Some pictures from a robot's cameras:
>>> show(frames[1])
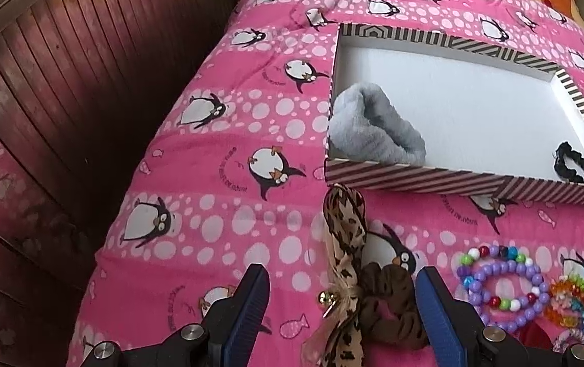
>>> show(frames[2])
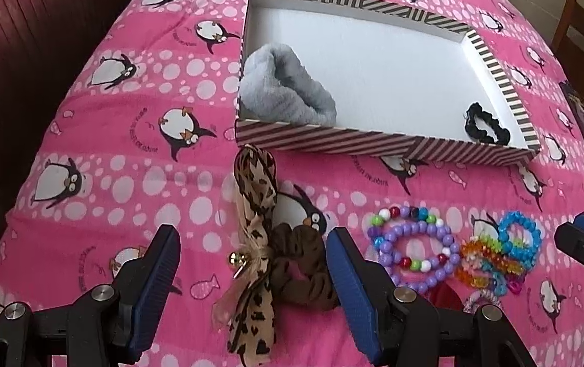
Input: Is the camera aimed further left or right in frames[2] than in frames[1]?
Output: right
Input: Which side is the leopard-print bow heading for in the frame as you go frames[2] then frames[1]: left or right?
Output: right
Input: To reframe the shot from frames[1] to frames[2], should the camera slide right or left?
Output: right
